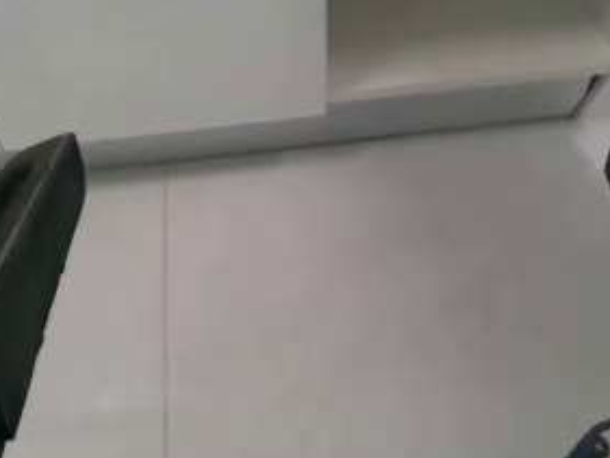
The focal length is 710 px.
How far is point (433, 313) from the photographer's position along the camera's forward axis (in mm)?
828

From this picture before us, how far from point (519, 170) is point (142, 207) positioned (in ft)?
1.633

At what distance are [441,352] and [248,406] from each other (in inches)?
8.67

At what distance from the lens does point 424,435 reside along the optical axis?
75.1cm

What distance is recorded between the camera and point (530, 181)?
938mm

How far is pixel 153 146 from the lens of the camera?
0.924 m

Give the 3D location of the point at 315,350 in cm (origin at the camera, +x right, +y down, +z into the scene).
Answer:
(1.1, 13.5, 80.4)

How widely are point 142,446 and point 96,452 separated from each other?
0.153ft

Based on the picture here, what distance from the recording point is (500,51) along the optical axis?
89.2cm

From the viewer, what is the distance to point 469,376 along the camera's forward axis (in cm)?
78.6

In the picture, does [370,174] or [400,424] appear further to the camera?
[370,174]

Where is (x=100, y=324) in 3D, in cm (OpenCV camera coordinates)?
(-23.5, 10.9, 82.3)

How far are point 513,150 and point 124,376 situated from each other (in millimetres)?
578

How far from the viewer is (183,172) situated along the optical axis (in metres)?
0.947

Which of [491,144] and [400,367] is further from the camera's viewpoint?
[491,144]

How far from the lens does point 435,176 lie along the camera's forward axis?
3.085ft

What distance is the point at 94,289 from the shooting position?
84.9 cm

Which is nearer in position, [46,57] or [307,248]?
[46,57]

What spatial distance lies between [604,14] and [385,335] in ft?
1.635

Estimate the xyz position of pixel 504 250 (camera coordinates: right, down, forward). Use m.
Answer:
(0.242, 0.026, 0.876)

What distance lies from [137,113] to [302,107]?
0.635ft
